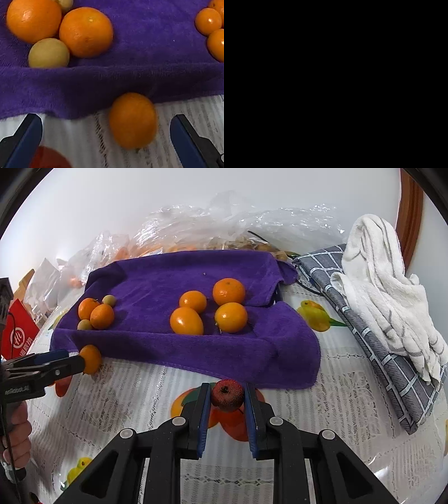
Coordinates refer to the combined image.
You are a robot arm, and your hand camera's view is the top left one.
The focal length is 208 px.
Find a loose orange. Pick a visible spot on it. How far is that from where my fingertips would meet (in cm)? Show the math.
Where the fingertips would meet: pixel (106, 116), depth ≈ 13.1 cm
Loose orange: pixel (132, 120), depth ≈ 11.8 cm
Forward = object depth - fingertip depth = 11.8 - 13.1 = -1.3 cm
Right of the fingertips ≈ 1.6 cm
Down from the fingertips ≈ 0.0 cm
Straight-line distance = √(forward² + right² + down²) = √((-1.3)² + 1.6² + 0.0²) = 2.1 cm
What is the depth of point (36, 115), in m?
0.102
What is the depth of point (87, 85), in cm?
11.9
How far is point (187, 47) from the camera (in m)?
0.197
